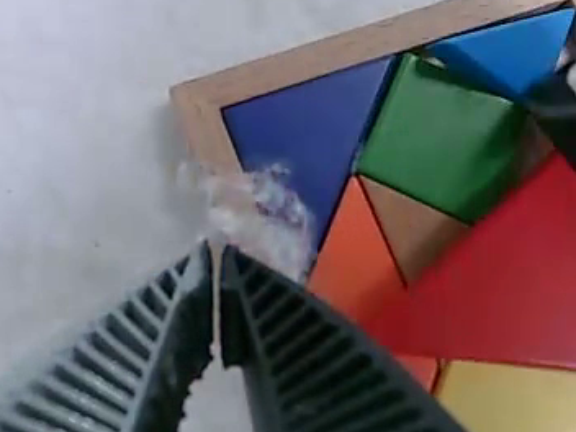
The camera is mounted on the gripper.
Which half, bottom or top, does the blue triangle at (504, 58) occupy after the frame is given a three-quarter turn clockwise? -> Top.
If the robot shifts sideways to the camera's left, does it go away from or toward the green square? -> Away from.
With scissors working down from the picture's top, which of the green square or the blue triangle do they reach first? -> The blue triangle.
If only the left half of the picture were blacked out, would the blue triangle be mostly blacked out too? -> No.
